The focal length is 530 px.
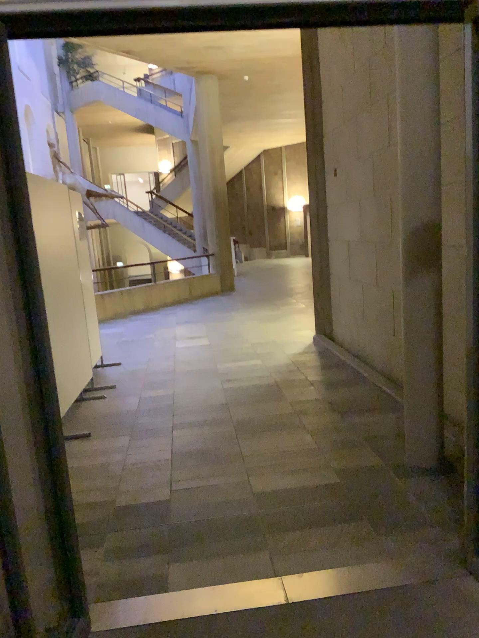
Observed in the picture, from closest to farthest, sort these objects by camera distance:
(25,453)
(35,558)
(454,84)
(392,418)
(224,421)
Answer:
(35,558), (25,453), (454,84), (392,418), (224,421)

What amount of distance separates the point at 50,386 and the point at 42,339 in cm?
17

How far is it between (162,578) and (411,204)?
220cm

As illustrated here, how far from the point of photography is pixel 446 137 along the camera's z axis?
3107 mm

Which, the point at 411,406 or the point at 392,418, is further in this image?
the point at 392,418

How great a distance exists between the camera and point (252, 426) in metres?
3.88

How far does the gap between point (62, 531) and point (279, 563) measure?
923 millimetres

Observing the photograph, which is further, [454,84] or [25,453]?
[454,84]

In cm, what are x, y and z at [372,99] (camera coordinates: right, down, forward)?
(116, -186, 464)

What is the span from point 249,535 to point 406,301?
4.82 ft

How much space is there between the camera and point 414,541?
2.36 meters

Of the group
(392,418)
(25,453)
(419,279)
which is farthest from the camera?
(392,418)

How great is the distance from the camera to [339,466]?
10.3 ft

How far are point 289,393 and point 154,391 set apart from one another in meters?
1.26

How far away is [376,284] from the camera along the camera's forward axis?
470 centimetres

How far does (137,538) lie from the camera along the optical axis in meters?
2.53

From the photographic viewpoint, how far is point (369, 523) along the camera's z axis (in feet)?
8.27

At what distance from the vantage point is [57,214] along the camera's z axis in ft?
14.1

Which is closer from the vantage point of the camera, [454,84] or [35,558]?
[35,558]

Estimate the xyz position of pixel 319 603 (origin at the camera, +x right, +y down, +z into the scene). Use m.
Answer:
(0.31, 1.11, 2.03)

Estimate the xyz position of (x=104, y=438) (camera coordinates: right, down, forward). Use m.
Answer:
(-0.97, 0.92, 3.85)

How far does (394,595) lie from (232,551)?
0.72 meters

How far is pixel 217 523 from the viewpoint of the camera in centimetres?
262
